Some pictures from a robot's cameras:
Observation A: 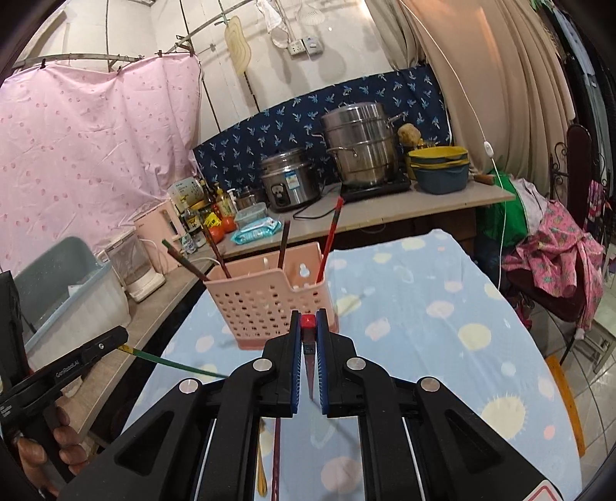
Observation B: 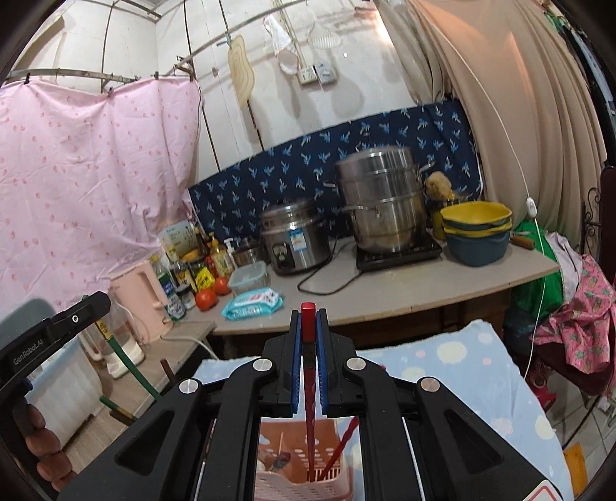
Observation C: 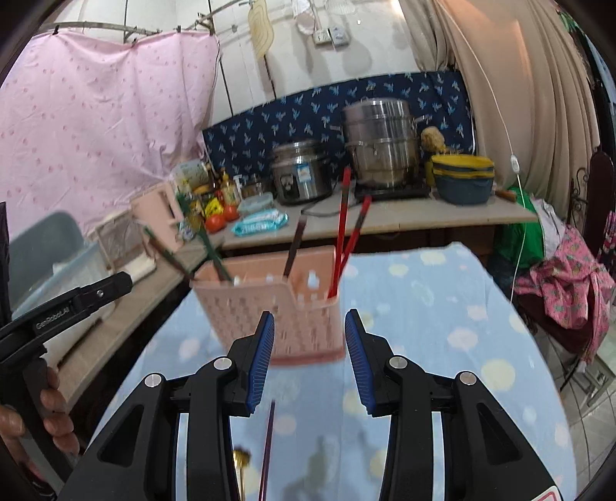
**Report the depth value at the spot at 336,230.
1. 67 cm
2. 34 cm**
1. 67 cm

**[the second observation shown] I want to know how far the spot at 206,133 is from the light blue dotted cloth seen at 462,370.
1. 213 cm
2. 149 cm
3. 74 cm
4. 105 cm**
2. 149 cm

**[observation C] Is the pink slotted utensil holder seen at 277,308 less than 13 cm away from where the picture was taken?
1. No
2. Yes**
1. No

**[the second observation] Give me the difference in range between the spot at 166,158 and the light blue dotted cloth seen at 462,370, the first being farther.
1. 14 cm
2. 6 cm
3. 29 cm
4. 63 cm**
4. 63 cm

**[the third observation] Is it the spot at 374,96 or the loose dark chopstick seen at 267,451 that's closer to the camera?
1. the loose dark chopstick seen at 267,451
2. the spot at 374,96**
1. the loose dark chopstick seen at 267,451

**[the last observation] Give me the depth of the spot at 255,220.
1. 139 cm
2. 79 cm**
2. 79 cm

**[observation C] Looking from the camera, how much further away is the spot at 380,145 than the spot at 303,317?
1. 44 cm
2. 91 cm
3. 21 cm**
1. 44 cm

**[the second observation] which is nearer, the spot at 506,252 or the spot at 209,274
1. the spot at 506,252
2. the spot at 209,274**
1. the spot at 506,252

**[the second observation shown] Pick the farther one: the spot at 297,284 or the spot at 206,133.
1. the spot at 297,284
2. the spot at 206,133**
2. the spot at 206,133

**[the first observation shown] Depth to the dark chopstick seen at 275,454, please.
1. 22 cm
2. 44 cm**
1. 22 cm

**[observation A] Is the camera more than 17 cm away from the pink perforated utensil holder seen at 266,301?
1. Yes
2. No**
1. Yes

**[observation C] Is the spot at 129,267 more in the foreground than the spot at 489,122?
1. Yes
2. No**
1. Yes

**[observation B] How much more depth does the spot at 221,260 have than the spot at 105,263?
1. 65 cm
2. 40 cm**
2. 40 cm

